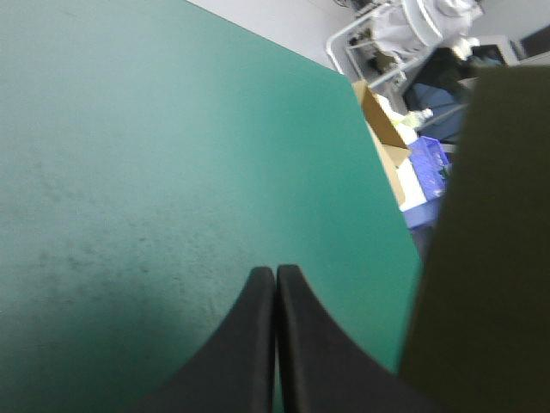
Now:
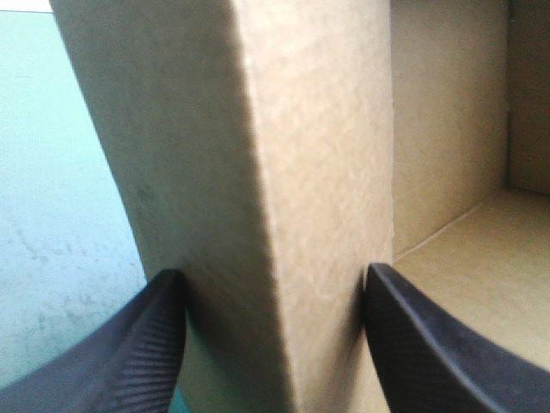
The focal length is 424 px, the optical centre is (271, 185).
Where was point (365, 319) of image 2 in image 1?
on the gripper
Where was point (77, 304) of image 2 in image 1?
[81, 249]
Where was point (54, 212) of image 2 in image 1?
[69, 154]
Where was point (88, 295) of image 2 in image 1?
[91, 243]
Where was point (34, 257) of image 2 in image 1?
[47, 193]
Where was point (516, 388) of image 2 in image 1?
on the gripper
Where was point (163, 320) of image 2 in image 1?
on the gripper
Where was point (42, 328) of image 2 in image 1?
[47, 264]
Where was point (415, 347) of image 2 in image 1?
on the gripper
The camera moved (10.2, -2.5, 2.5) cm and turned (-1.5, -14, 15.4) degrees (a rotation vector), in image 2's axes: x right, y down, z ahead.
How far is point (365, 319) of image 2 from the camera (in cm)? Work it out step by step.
In image 1: it moves with the camera, so can't triangulate
Depth ≈ 11.8 cm
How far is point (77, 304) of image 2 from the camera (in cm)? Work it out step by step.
In image 1: (81, 249)
Lens distortion: small
With the camera's turn undone = (81, 249) rotated by (1.5, 14, -15.4) degrees = (215, 265)
Disparity in x = 215 - 77 = 138 px
Pixels from centre = 215 - 271 = -56 px
Depth = (focal length · move right - pixels from centre · move ahead) / disparity = (424 · 10.2 - (-56) · 2.5) / 138 = (4324.8 - (-140)) / 138 = 4464.8 / 138 = 32.4 cm
